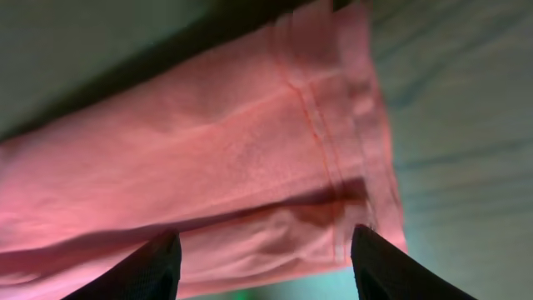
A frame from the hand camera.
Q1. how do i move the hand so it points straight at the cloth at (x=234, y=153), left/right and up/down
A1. 15 mm left, 13 mm up.

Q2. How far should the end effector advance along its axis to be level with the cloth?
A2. 49 mm.

